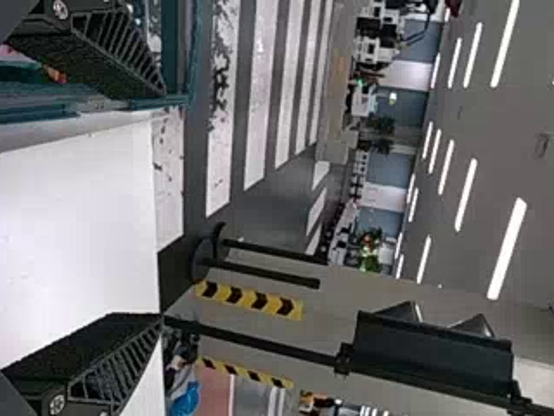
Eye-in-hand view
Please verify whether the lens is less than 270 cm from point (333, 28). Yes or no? no
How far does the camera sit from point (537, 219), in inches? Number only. 131.7
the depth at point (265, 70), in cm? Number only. 338.7
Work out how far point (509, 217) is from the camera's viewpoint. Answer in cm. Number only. 400.4
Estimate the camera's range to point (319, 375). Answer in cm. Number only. 267.5
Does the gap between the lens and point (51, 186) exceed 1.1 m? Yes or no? no
